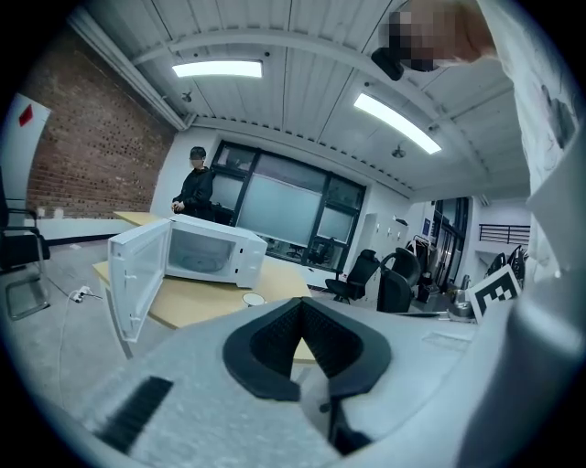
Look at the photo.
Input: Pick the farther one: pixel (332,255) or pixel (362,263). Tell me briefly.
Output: Pixel (332,255).
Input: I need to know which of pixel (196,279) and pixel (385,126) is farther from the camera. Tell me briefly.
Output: Probably pixel (385,126).
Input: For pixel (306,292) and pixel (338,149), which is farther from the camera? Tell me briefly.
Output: Looks like pixel (338,149).
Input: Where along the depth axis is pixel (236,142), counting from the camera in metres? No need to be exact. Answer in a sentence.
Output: That's 2.6 m.
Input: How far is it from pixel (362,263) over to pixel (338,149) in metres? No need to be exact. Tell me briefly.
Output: approx 2.2 m
